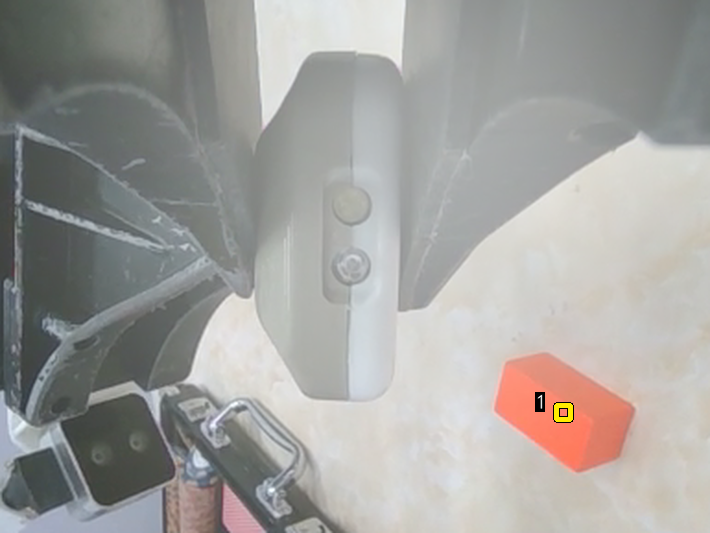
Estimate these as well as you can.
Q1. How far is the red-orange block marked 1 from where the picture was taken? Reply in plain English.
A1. 31.3 centimeters, roughly.

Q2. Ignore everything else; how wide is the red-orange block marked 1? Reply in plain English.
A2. 3.5 centimeters

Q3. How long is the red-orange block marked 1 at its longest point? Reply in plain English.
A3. About 5.7 centimeters.

